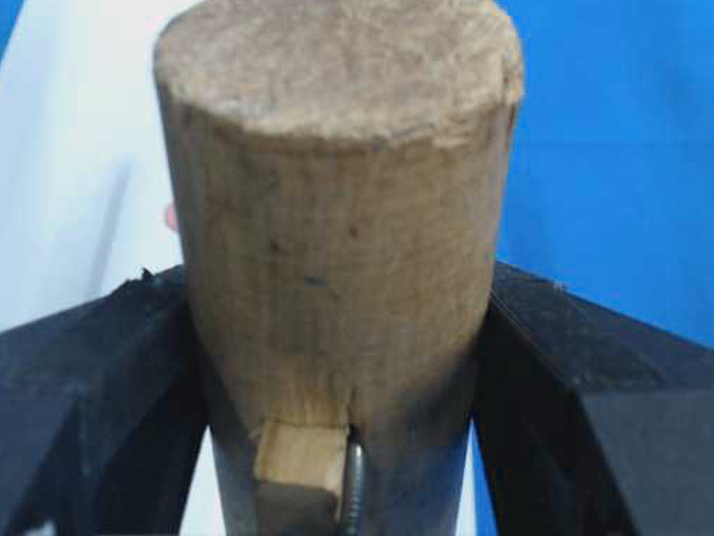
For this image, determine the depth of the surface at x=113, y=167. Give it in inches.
16.0 inches.

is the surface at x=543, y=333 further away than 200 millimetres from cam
No.

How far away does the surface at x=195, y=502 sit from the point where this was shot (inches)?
11.6 inches.

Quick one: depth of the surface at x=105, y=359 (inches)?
4.1 inches.

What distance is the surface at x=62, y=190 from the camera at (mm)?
398 millimetres.

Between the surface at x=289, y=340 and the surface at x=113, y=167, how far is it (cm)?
32.3 centimetres.

